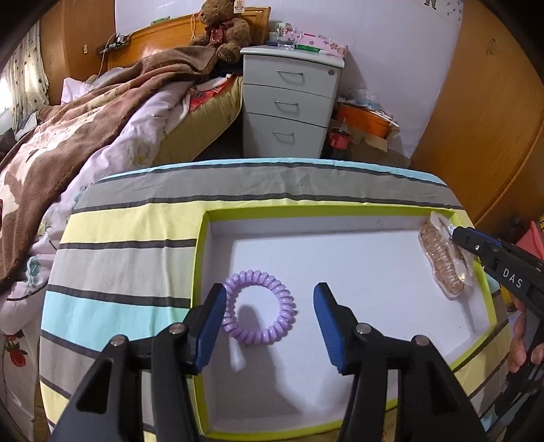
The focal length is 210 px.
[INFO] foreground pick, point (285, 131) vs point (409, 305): point (409, 305)
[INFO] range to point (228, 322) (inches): 5.0
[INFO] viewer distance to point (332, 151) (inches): 38.2
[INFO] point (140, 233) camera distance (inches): 6.7
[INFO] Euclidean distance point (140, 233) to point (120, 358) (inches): 5.5
